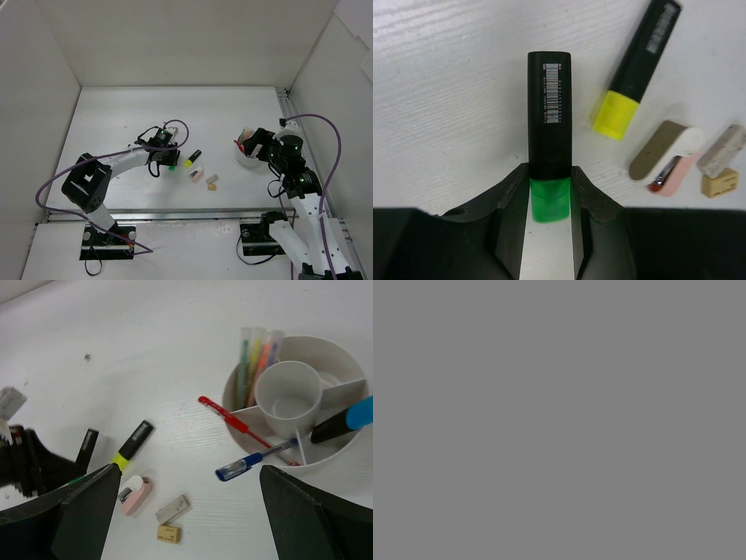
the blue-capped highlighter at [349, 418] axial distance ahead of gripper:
3.2 inches
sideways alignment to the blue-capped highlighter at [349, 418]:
5.8 inches right
